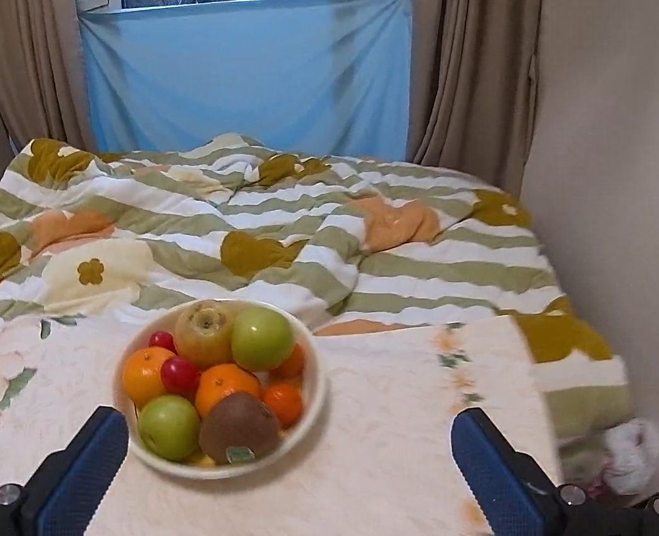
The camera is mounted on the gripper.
Question: Please report the distance between the lens and the yellowish pear-like fruit at <204, 340>.
Answer: Approx. 12.6 inches

Question: Of point <358, 440> and the brown kiwi at <238, 427>, which lies nearer to the camera?
Answer: The brown kiwi at <238, 427>

Question: I need the depth offset of the green apple at <170, 427> relative to point <483, 464>, please.
Answer: Approx. 6.7 inches

Question: Between the cream bowl at <316, 377> and point <56, 150>, what's closest to the camera?
Answer: The cream bowl at <316, 377>

